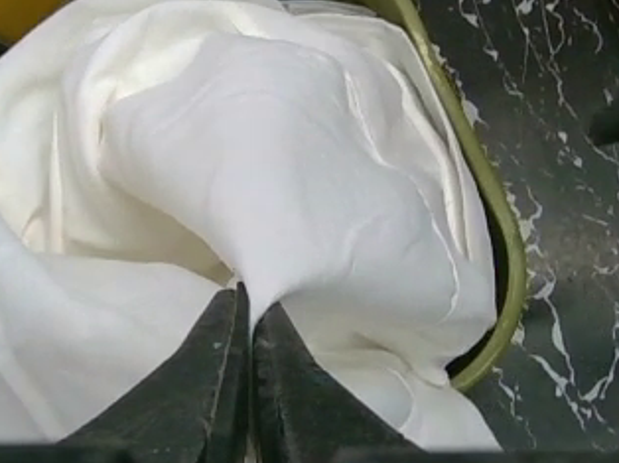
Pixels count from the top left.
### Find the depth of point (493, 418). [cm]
Somewhere near 53.4 centimeters.

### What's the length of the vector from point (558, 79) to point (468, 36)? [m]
That's roughly 0.076 meters.

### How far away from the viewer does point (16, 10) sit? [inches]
About 20.3 inches.

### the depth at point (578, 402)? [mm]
About 531 millimeters from the camera.

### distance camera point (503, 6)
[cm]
Point (503, 6) sits about 60.6 centimeters away.

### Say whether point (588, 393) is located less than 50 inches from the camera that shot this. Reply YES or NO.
YES.

